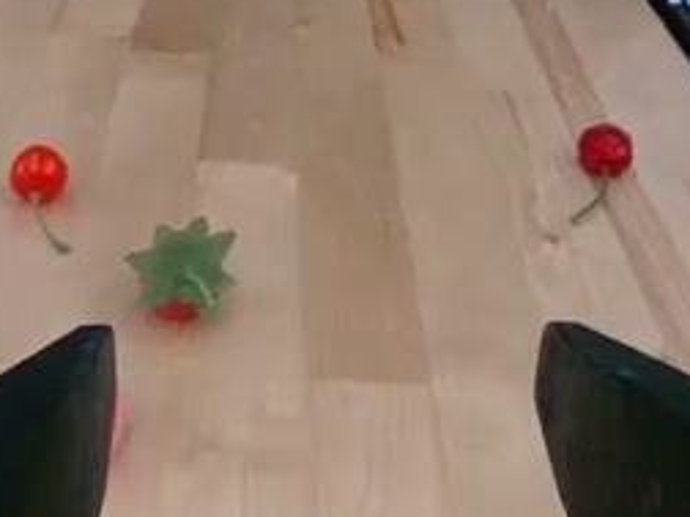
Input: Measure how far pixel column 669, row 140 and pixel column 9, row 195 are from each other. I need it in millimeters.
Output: 331 millimeters
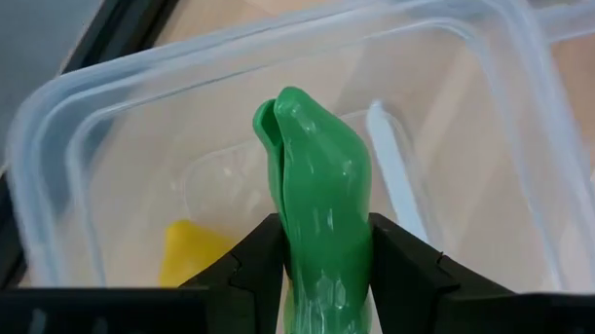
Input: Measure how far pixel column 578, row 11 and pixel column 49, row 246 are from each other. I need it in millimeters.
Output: 306 millimeters
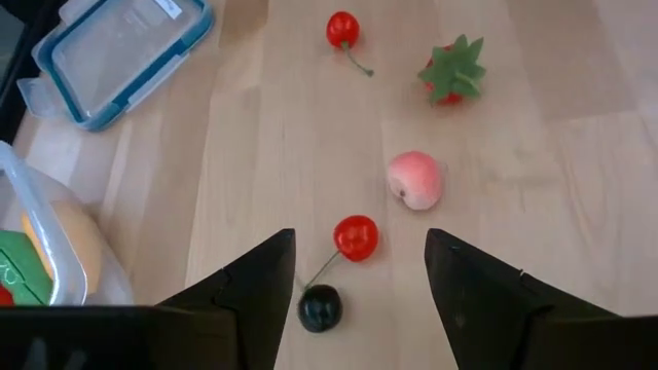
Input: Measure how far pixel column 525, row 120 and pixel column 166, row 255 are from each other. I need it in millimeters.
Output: 254 millimeters
